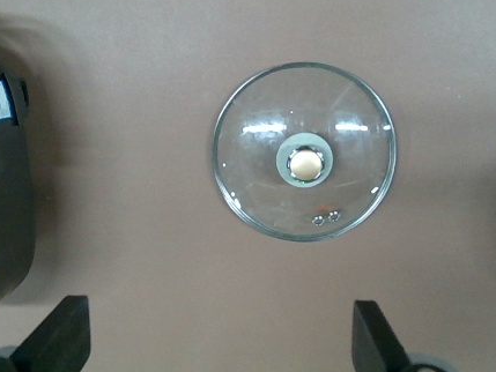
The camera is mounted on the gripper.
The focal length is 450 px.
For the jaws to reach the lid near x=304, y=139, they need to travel 0.077 m to the right, 0.047 m up and 0.397 m forward.
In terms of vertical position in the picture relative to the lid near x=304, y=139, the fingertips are further down.
